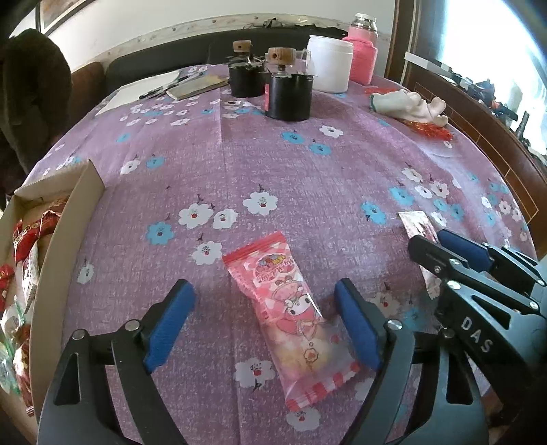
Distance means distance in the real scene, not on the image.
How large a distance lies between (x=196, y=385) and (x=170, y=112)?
33.1cm

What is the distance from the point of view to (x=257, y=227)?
14.3 centimetres

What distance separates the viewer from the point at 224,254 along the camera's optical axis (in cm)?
13.1

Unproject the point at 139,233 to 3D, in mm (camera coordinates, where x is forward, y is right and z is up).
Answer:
(140, -93, -6)

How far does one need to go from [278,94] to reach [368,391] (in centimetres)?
27.1

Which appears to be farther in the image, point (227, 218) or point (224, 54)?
point (224, 54)

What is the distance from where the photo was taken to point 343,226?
142 millimetres

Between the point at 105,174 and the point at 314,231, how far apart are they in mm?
224

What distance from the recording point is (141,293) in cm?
11.3

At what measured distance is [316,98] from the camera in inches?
9.81

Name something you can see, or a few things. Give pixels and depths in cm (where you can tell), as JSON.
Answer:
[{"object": "table", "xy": [342, 170], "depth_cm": 17.7}, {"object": "dark sofa", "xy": [170, 65], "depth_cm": 97.0}, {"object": "cluttered sill", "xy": [483, 93]}]

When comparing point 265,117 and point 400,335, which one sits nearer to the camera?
point 400,335

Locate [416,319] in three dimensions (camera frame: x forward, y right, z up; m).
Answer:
(0.099, 0.100, -0.062)

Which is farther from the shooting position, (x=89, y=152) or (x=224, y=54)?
(x=224, y=54)

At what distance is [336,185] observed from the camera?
166 millimetres

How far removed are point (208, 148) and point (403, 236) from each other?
192 millimetres

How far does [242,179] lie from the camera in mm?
169

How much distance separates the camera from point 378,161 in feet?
0.613
